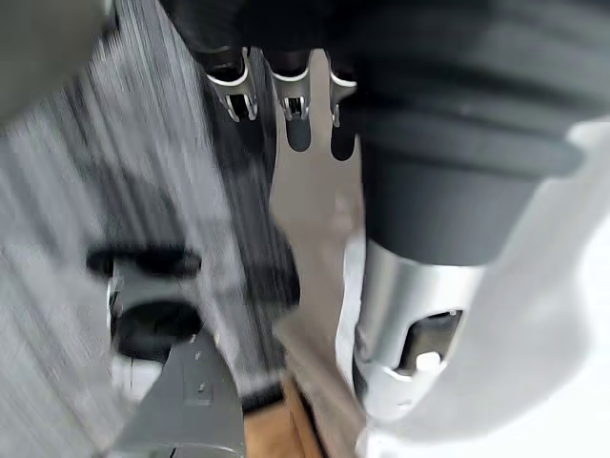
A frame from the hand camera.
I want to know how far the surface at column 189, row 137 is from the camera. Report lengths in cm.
59.7 cm
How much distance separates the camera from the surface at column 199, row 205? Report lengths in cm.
64.4 cm
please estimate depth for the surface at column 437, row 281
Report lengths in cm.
6.3 cm
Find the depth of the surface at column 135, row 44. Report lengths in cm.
52.4 cm
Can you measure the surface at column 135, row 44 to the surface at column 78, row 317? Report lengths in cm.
56.4 cm
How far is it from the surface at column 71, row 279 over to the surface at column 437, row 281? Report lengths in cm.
75.4 cm
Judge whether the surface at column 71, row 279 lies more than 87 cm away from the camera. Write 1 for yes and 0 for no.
0
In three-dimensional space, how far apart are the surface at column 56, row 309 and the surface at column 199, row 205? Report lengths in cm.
36.4 cm
